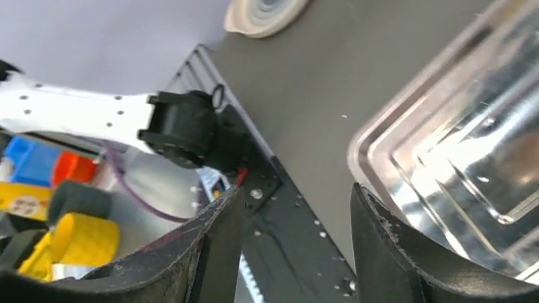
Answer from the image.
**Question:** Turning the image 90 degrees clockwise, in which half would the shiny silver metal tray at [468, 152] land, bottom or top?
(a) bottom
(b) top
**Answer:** a

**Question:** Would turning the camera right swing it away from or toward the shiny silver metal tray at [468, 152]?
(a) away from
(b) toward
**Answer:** b

